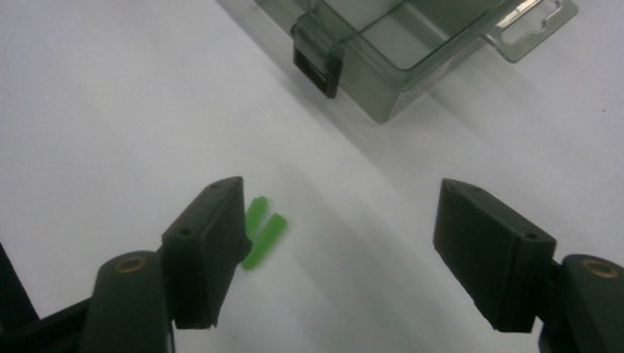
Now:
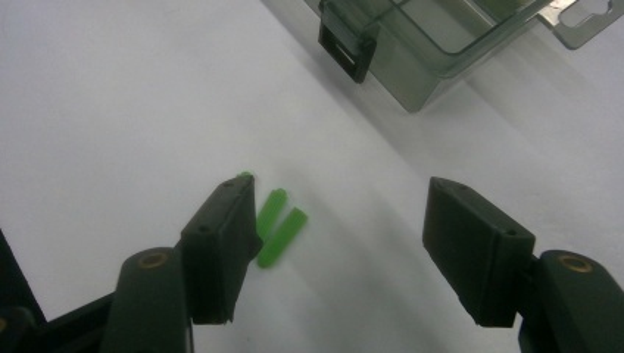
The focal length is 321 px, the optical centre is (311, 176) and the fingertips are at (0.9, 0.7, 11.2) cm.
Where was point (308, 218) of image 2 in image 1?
[288, 223]
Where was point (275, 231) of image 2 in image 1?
[258, 235]
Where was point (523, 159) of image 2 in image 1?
[483, 162]
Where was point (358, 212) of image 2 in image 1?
[338, 216]
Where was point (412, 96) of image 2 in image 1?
[379, 108]
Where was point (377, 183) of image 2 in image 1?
[352, 189]
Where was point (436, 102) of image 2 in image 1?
[402, 113]
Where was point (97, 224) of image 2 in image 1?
[87, 228]
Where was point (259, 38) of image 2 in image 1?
[240, 61]
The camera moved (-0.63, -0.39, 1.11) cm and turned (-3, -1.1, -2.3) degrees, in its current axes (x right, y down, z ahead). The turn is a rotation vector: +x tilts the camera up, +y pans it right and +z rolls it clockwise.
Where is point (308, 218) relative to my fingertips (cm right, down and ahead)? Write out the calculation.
Same point in image 1: (288, 223)
Lens distortion: small
Without the rotation = (288, 223) rotated by (3, 1.1, 2.3) degrees = (293, 205)
Parallax in x = 293 − 308 = -15 px
Pixels from centre = 293 − 311 = -18 px
Depth = (focal length × move right − pixels from centre × move ahead) ÷ parallax = (321 × (-0.63) − (-18) × 1.11) ÷ (-15) = (-202.23 − (-19.98)) ÷ (-15) = -182.25 ÷ (-15) = 12.2 cm
Right of the camera = (x − centre x) × depth ÷ focal length = (308 − 311) × 12.2 ÷ 321 = -0.1 cm
Down from the camera = (y − centre y) × depth ÷ focal length = (218 − 176) × 12.2 ÷ 321 = 1.6 cm
From the fingertips = (right, down, depth) − fingertips = (-0.1, 1.6, 12.2) − (0.9, 0.7, 11.2) = (-1.0, 0.9, 1.0) cm
If I closed now, would that point be between the fingertips? maybe
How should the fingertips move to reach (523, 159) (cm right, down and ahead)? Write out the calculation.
Same point in image 1: (483, 162)
Lens distortion: small
Without the rotation = (483, 162) rotated by (3, 1.1, 2.3) degrees = (492, 152)
Parallax in x = 492 − 523 = -31 px
Pixels from centre = 492 − 311 = 181 px
Depth = (focal length × move right − pixels from centre × move ahead) ÷ parallax = (321 × (-0.63) − 181 × 1.11) ÷ (-31) = (-202.23 − 200.91) ÷ (-31) = -403.14 ÷ (-31) = 13.0 cm
Right of the camera = (x − centre x) × depth ÷ focal length = (523 − 311) × 13.0 ÷ 321 = 8.6 cm
Down from the camera = (y − centre y) × depth ÷ focal length = (159 − 176) × 13.0 ÷ 321 = -0.7 cm
From the fingertips = (right, down, depth) − fingertips = (8.6, -0.7, 13.0) − (0.9, 0.7, 11.2) = (7.7, -1.4, 1.8) cm
If I closed now, would that point be between the fingertips? no
